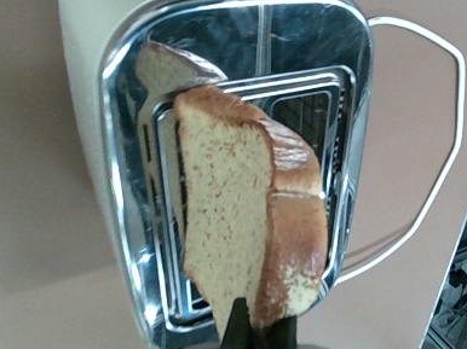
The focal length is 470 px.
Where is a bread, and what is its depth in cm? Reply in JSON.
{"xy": [255, 230], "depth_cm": 14.4}
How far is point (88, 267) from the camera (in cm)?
45.2
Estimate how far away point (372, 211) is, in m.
0.638
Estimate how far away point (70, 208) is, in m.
0.412
